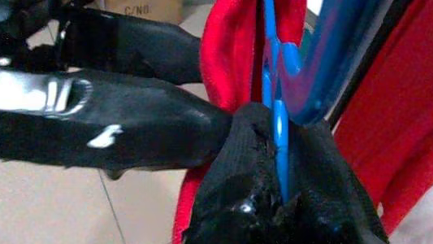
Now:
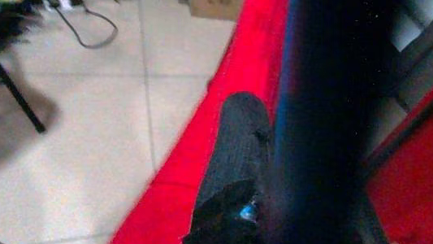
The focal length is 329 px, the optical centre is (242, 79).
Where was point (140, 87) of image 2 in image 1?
hidden
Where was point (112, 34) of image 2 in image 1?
hidden
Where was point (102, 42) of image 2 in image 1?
hidden
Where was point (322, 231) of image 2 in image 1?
on the gripper
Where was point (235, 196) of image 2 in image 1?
on the gripper
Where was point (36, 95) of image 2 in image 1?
out of view
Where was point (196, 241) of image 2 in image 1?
on the gripper
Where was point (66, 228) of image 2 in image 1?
out of view
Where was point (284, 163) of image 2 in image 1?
on the gripper
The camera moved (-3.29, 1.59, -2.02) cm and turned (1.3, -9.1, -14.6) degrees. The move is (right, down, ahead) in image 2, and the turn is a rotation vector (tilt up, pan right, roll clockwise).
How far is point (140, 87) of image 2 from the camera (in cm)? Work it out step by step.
In image 1: hidden, so can't triangulate
Depth ≈ 102.0 cm
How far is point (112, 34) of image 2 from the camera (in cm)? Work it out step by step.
In image 1: hidden, so can't triangulate
Depth ≈ 114.6 cm
